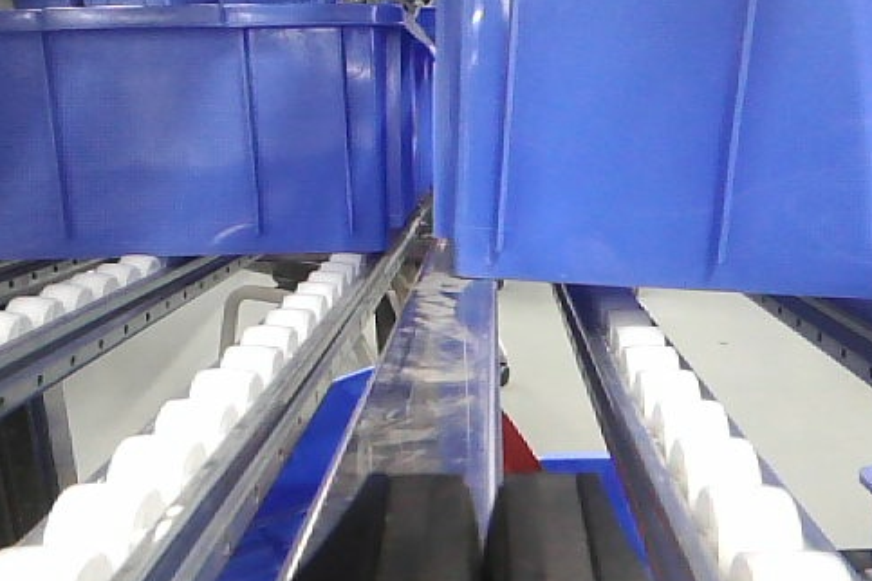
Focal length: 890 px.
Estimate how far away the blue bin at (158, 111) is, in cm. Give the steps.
Actual span ≈ 16.9 cm
Opposite edges: (156, 8), (161, 253)
Apparent span = sqrt((161 - 156)^2 + (253 - 8)^2) = 245 px
Depth = focal length * actual span / apparent span = 890 * 16.9 / 245 = 61.4 cm
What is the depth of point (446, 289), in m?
0.426
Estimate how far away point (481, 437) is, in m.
0.262
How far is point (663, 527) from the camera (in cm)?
26.4
